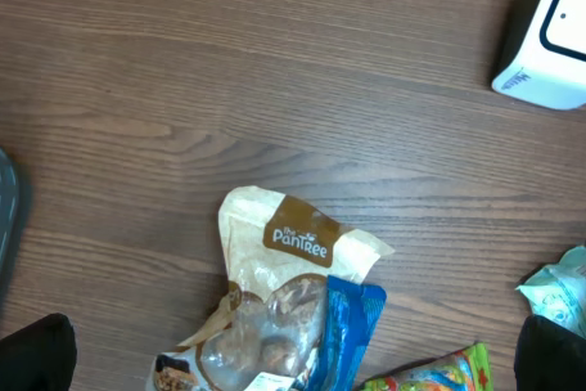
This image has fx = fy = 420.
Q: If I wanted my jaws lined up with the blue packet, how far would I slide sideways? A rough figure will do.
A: Roughly 6 centimetres to the right for the blue packet.
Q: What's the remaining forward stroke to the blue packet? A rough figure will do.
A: 23 centimetres forward.
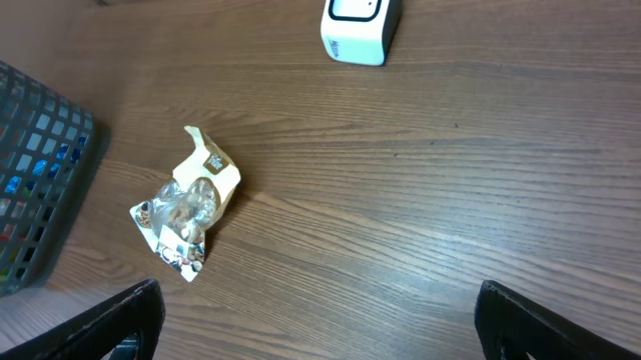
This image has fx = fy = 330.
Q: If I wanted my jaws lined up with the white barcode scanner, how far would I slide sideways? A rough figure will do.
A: Roughly 5 centimetres to the right for the white barcode scanner.
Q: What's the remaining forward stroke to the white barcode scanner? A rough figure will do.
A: 39 centimetres forward.
